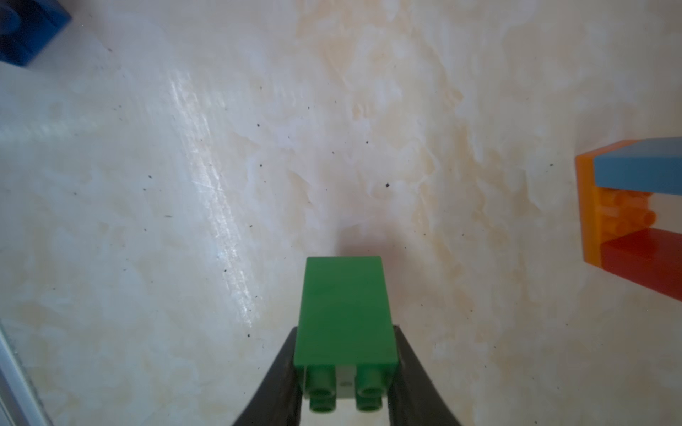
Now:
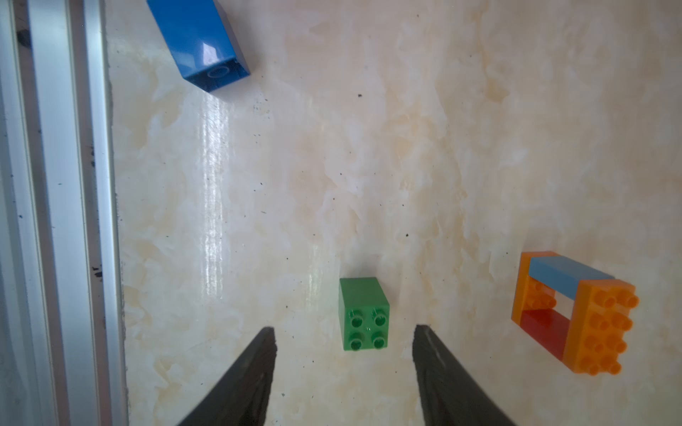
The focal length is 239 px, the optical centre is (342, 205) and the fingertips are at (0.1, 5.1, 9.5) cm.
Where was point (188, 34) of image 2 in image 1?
out of view
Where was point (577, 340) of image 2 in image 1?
out of view
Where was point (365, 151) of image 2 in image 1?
[283, 77]
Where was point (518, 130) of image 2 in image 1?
out of view
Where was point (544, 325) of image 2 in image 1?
[643, 255]
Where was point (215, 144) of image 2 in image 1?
[64, 141]
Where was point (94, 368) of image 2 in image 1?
out of view
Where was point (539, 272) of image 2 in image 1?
[614, 174]
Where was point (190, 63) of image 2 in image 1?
out of view
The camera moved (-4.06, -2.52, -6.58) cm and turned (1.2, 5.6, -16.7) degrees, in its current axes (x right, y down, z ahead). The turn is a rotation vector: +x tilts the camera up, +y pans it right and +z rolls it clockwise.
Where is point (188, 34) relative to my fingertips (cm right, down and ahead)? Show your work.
Match in image 1: out of view, so can't triangulate
Depth by eye ≈ 12.8 cm
Right of the camera ≈ -8.3 cm
Down from the camera ≈ -8.6 cm
Offset = (right, down, depth) - fingertips = (-8.3, -8.6, 12.8) - (0.1, 5.1, 9.5) = (-8.4, -13.7, 3.3) cm
Would closing now pinch that exact spot? no
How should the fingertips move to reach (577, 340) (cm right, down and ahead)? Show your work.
Match in image 1: out of view, so can't triangulate
Depth by eye ≈ 16.9 cm
Right of the camera ≈ 16.7 cm
Down from the camera ≈ 8.9 cm
Offset = (right, down, depth) - fingertips = (16.7, 8.9, 16.9) - (0.1, 5.1, 9.5) = (16.6, 3.8, 7.4) cm
Would closing now pinch that exact spot? no
